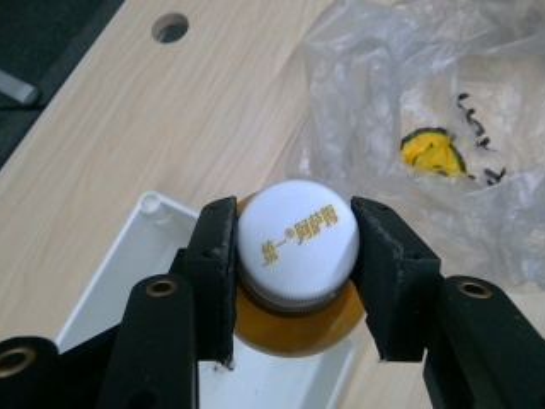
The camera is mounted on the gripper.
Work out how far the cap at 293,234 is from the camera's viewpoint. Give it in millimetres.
92 millimetres
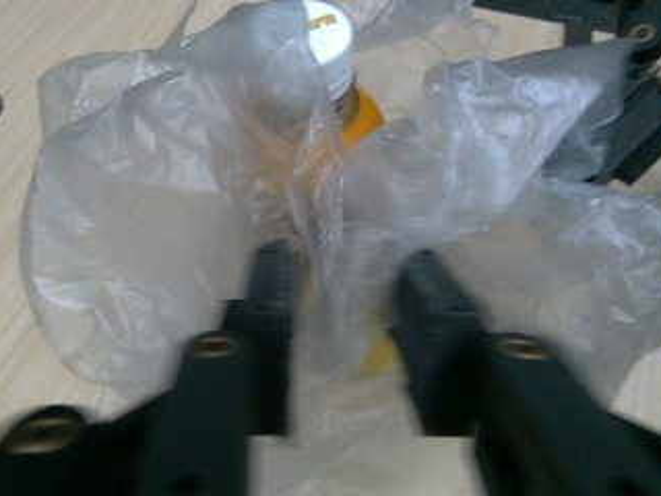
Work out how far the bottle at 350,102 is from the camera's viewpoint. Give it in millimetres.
129 millimetres
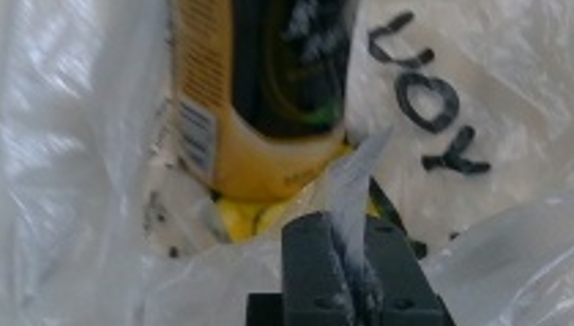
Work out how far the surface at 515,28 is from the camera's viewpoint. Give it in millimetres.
252 millimetres
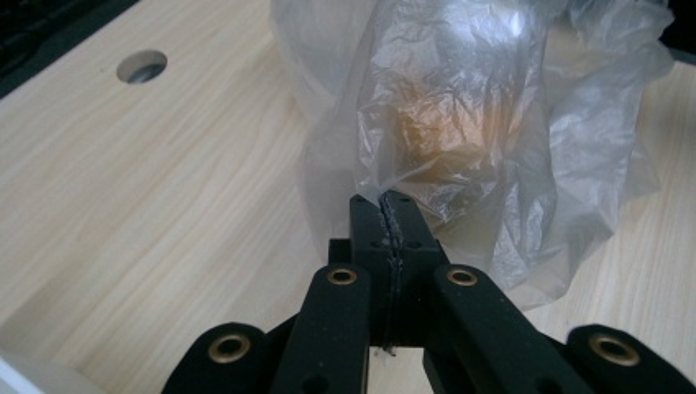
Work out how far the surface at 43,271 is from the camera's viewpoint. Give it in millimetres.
249 millimetres
